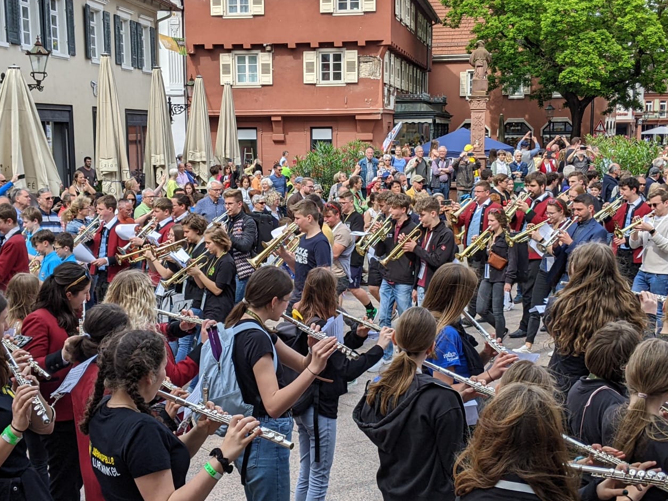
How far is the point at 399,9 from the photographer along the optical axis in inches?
1658

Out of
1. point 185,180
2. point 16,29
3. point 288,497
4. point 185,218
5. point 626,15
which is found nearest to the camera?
point 288,497

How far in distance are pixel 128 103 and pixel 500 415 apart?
2987 centimetres

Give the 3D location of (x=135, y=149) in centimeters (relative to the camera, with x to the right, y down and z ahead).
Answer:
(-703, -357, 3274)

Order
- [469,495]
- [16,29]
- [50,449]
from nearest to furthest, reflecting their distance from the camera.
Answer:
[469,495] → [50,449] → [16,29]

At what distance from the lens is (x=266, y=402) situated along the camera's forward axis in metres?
4.48

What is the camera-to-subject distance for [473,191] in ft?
41.3

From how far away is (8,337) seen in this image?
17.4 feet

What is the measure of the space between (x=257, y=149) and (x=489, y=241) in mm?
31721

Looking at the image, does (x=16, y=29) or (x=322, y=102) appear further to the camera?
(x=322, y=102)

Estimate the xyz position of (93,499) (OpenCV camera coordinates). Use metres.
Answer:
(-1.16, 1.20, 4.36)

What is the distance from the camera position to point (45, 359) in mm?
5243

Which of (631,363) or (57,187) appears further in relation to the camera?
(57,187)

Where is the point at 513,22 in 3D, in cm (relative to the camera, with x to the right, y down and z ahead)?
(810, -1031, 4224)

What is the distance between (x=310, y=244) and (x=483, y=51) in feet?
75.5

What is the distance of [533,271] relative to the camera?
11.2 metres

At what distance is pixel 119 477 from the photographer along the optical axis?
329 centimetres

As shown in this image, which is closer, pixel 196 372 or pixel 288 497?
pixel 288 497

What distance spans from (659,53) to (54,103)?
27653 mm

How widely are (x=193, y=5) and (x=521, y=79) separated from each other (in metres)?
15.6

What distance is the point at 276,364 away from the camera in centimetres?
481

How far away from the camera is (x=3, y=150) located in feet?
49.3

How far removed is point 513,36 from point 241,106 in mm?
12768
